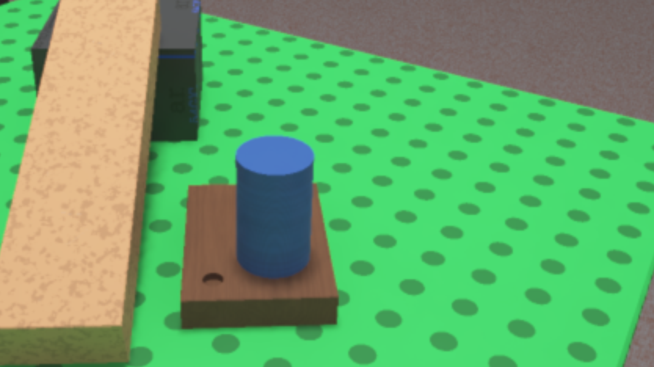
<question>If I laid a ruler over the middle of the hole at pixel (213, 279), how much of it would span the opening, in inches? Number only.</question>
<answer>0.4</answer>
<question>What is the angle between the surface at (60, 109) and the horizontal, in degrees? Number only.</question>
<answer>19</answer>
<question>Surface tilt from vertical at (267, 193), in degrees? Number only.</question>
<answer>0</answer>
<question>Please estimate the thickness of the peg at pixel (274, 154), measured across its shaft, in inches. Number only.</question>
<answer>1.4</answer>
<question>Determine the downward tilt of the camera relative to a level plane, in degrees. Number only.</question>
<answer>32</answer>
